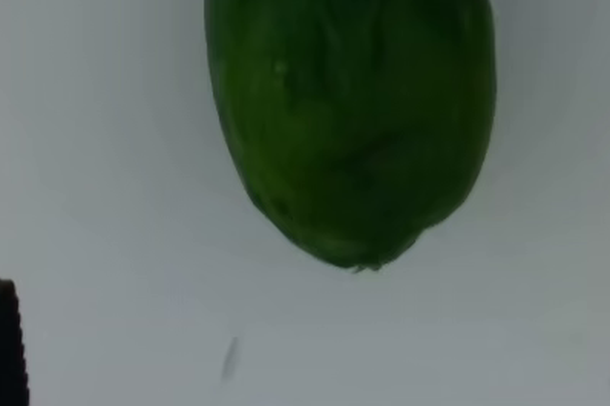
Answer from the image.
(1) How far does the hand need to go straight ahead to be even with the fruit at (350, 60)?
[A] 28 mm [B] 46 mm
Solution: B
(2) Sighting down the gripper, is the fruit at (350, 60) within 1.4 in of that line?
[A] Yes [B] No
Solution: A
